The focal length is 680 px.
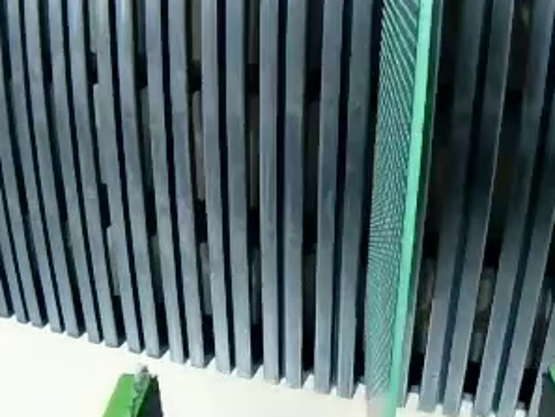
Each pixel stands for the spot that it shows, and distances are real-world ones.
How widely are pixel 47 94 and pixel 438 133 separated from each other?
111 mm

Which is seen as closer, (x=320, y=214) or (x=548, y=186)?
(x=548, y=186)

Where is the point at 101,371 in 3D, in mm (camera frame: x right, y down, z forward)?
(-69, 63, 254)

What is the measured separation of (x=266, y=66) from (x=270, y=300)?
0.066m

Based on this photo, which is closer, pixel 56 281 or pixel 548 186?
pixel 548 186

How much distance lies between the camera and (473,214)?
0.529 ft

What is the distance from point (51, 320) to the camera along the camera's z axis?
0.223m

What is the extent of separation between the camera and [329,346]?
0.191 metres

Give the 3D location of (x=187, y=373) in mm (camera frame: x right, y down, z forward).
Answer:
(-33, 59, 238)

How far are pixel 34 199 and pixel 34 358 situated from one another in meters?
0.093

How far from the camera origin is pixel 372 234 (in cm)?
17.1

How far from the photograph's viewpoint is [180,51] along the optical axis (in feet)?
0.554

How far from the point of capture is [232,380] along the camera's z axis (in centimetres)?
23.3

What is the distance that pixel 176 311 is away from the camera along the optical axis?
0.667 feet

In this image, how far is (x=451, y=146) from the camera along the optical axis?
0.156 metres

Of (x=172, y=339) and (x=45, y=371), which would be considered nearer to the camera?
(x=172, y=339)

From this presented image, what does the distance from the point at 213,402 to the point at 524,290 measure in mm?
126
